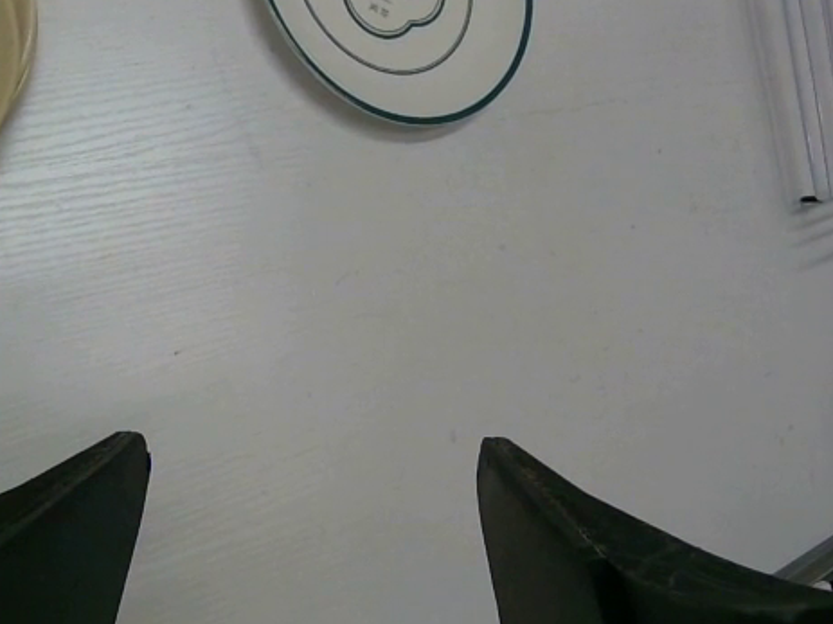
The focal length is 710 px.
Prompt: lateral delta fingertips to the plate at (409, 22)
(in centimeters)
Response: 4.6cm right

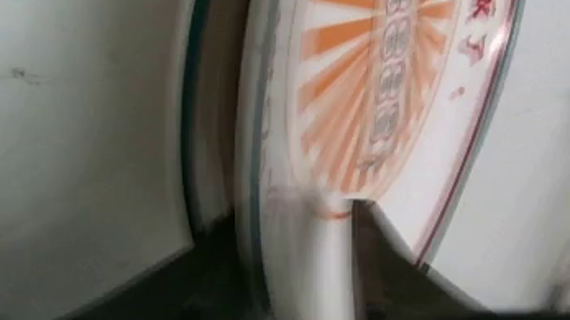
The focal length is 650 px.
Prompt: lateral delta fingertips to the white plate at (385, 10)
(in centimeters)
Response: 1.8cm right

